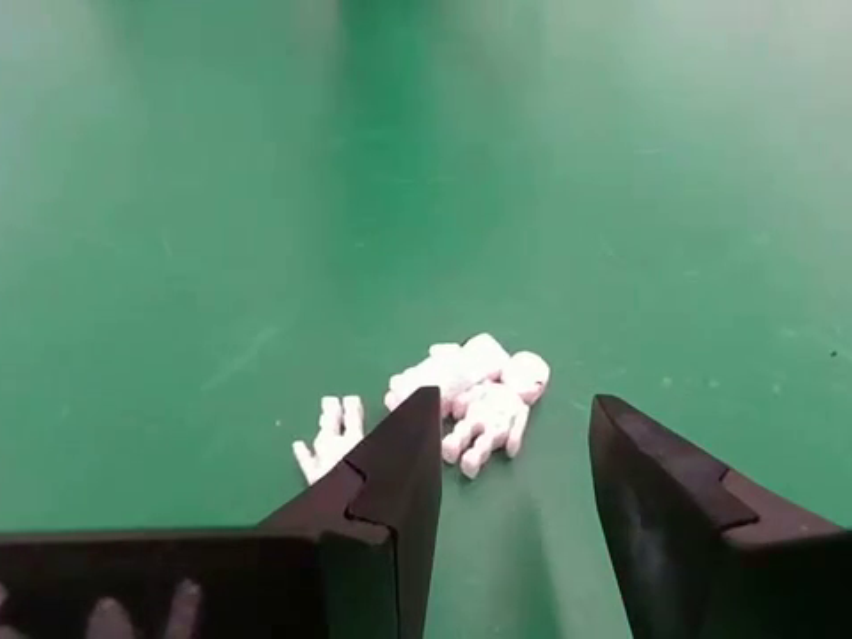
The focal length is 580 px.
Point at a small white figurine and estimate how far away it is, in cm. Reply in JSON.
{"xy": [339, 435], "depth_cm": 13.9}
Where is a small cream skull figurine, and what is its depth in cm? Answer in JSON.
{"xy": [494, 405], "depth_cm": 14.5}
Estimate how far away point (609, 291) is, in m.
0.180
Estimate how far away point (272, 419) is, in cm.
14.6
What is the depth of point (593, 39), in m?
0.285
